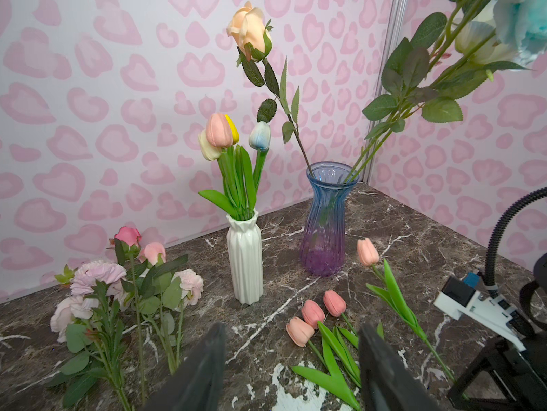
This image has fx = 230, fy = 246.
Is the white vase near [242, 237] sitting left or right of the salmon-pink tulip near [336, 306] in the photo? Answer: left
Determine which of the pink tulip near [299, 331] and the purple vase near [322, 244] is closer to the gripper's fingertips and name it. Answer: pink tulip
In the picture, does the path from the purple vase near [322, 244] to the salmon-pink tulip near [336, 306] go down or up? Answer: down
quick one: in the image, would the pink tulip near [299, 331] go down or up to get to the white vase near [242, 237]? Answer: up
